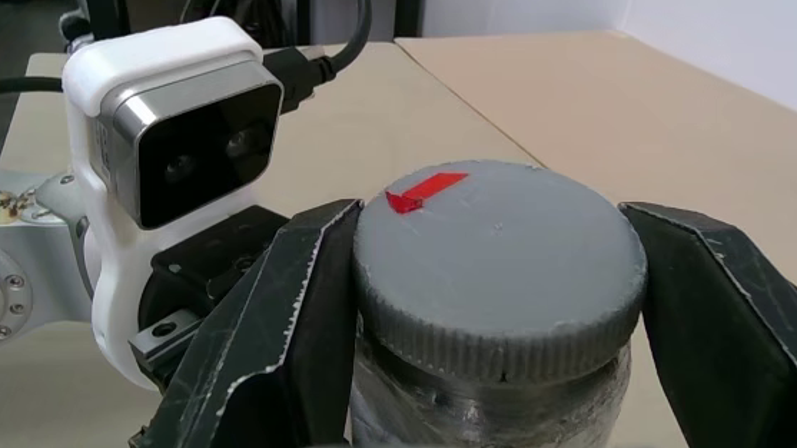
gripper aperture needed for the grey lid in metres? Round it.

0.04 m.

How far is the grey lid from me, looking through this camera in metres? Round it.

0.08 m.

